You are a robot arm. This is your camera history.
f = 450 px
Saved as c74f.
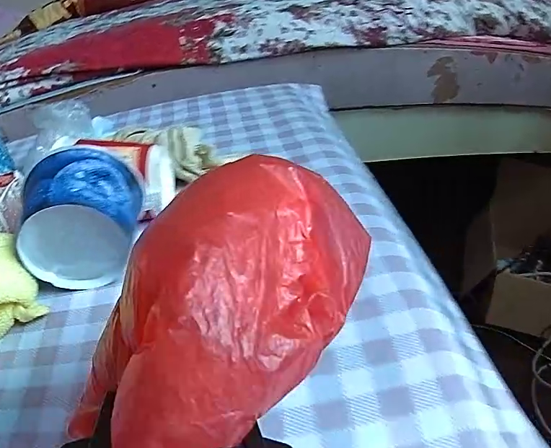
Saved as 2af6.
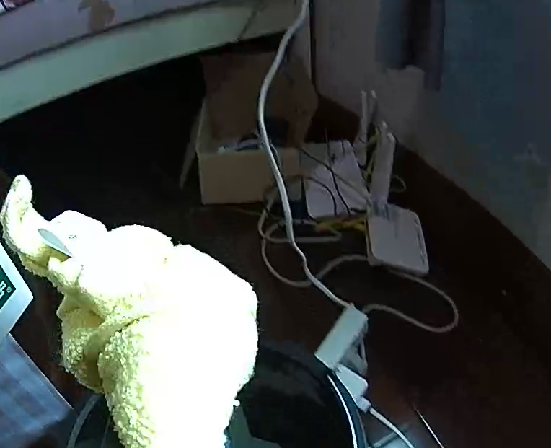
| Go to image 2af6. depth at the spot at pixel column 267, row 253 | 77 cm. |
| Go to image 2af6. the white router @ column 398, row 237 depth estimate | 75 cm. |
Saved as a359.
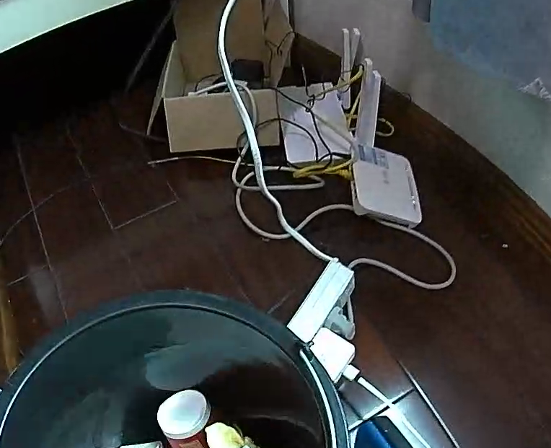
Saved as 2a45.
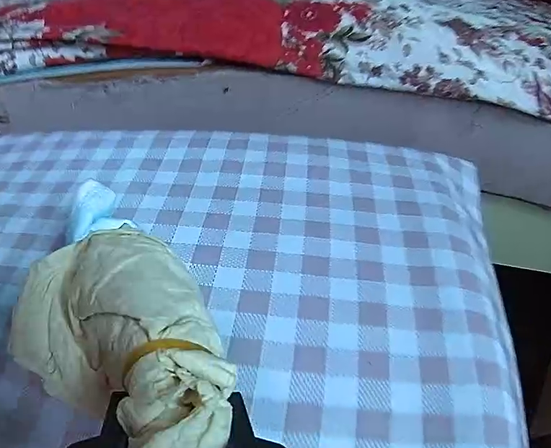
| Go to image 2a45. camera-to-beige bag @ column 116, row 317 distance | 10 cm. |
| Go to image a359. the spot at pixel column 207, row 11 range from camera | 84 cm. |
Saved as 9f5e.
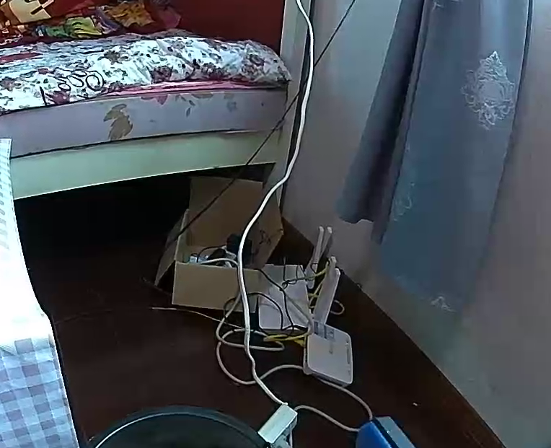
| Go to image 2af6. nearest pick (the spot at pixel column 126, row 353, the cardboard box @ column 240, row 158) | The spot at pixel column 126, row 353. |
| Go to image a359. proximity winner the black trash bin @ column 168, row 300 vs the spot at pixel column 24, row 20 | The black trash bin @ column 168, row 300. |
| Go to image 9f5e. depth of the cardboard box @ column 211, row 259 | 105 cm. |
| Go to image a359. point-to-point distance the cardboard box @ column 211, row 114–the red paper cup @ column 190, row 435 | 53 cm. |
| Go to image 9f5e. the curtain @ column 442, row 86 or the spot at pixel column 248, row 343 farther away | The spot at pixel column 248, row 343. |
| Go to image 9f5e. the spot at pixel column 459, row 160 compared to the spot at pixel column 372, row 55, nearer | The spot at pixel column 459, row 160. |
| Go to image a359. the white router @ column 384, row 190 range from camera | 67 cm. |
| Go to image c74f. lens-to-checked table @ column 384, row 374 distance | 19 cm. |
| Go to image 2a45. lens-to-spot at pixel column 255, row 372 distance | 18 cm. |
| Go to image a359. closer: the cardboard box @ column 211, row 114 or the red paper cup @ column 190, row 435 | The red paper cup. |
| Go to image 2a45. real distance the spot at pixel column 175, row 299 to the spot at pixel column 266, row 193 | 17 cm. |
